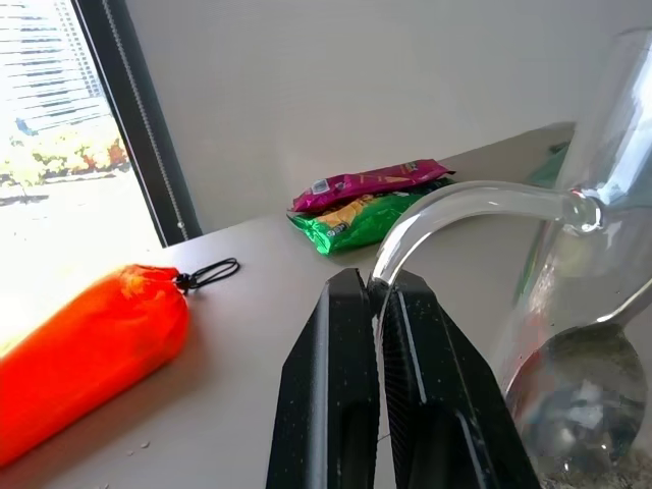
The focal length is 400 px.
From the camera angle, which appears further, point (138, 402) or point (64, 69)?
point (64, 69)

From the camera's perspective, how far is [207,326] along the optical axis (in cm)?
33.2

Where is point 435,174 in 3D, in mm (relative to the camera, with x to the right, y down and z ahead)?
(127, -88, 477)

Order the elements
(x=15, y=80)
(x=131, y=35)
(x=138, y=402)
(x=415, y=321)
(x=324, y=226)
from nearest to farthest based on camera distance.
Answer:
(x=415, y=321)
(x=138, y=402)
(x=324, y=226)
(x=131, y=35)
(x=15, y=80)

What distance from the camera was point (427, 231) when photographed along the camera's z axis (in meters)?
0.089

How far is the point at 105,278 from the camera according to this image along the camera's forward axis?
29.3 centimetres

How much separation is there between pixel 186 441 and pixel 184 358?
7.9 centimetres

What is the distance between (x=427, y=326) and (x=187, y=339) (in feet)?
0.937

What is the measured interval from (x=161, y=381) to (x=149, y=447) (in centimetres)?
5.5

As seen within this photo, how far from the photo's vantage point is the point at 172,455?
220mm

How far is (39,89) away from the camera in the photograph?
84.7 cm

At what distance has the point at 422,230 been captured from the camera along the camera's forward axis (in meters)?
0.089

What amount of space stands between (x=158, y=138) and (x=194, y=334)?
1.410 ft

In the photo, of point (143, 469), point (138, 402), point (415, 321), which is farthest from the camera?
point (138, 402)

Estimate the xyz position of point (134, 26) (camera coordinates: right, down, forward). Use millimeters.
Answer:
(-279, -321, 570)

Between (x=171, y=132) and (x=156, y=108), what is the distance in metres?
0.042

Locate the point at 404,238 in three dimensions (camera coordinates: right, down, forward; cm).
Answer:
(1.7, -0.2, 8.9)

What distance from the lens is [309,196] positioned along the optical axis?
49.0 cm

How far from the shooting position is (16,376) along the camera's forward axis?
0.232 meters

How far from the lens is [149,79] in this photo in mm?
602

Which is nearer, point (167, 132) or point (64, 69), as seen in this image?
point (167, 132)

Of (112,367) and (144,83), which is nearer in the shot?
(112,367)

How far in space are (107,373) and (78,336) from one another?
0.031 meters
